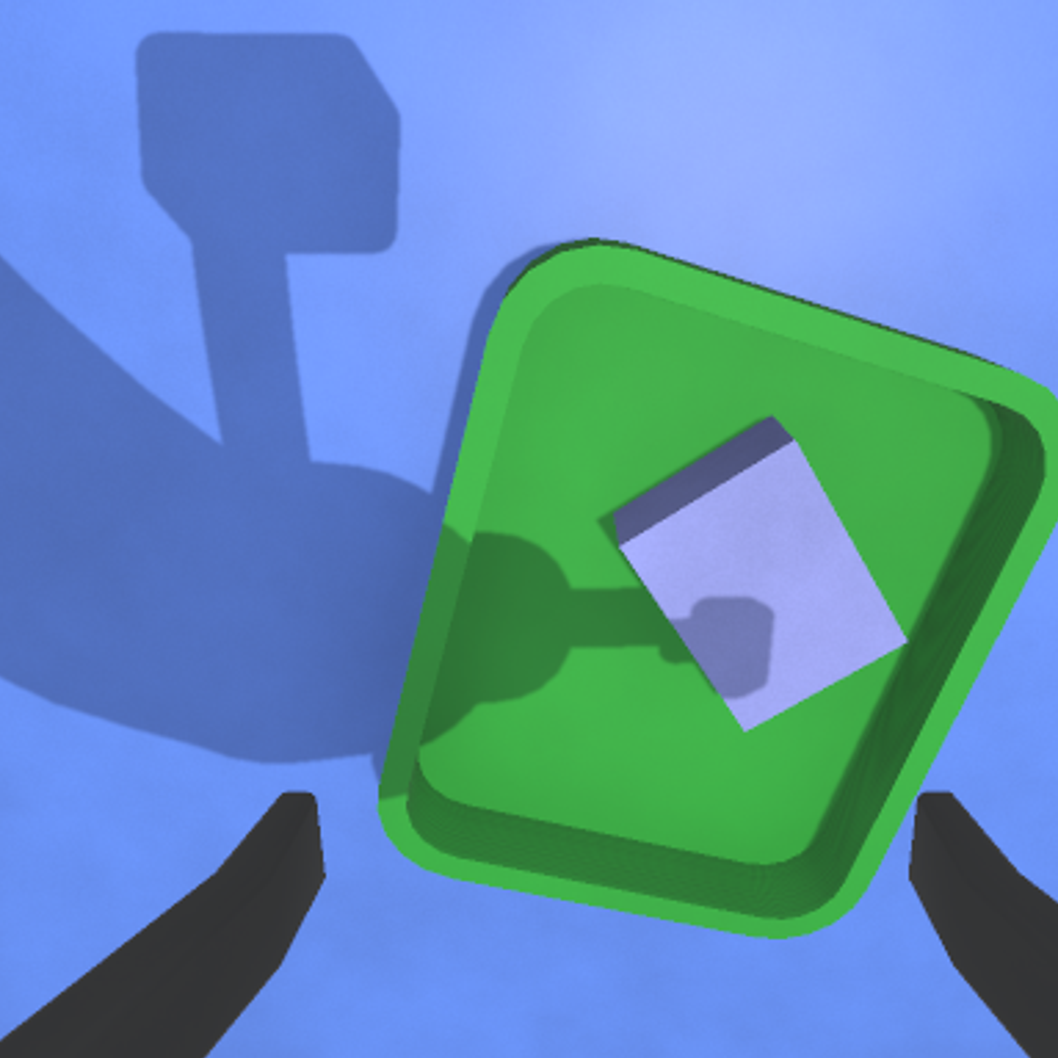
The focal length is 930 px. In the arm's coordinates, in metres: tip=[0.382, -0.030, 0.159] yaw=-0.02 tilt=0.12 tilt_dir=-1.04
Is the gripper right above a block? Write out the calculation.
Block: pixel (758, 573)
Spot straight below the gripper: (591, 584)
Gap right in the image ≈ 0.035 m
Gap up in the image ≈ 0.011 m
Image right, in the arm's axes = (cos(yaw), sin(yaw)) = (cos(-0.02), sin(-0.02)) = (1.000, -0.020)
Image up, in the arm's axes = (-sin(yaw), cos(yaw)) = (0.020, 1.000)
Move = gap right × image right + gap up × image up = 0.035 × (1.000, -0.020) + 0.011 × (0.020, 1.000) = (0.035, 0.010) m
Goal = tip + move = (0.382, -0.030) + (0.035, 0.010) = (0.417, -0.020) m
Length of the move = √(0.035² + 0.010²) = 0.036 m
Lined up (within 0.02 m)? 0.036 ≥ 0.02, so no
